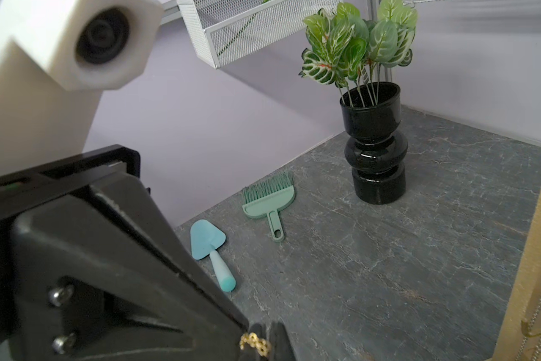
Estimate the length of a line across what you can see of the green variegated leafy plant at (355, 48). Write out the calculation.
Real size ≈ 16.1 cm
Endpoints: (310, 45), (412, 53)
Size in the image = √((412 − 310)² + (53 − 45)²) = 102 px
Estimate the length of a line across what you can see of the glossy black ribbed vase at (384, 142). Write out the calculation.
Real size ≈ 9.6 cm
Endpoints: (346, 146), (406, 141)
Size in the image = √((406 − 346)² + (146 − 141)²) = 60 px
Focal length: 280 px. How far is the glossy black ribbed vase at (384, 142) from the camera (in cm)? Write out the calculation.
Distance = focal length × real size ÷ size in the image = 280 × 9.6 ÷ 60 = 44.8 cm
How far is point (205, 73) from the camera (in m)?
0.60
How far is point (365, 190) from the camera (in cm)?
51.0
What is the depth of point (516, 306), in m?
0.18
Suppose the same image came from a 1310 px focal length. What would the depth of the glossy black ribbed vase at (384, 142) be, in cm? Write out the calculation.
Distance = focal length × real size ÷ size in the image = 1310 × 9.6 ÷ 60 = 209.6 cm
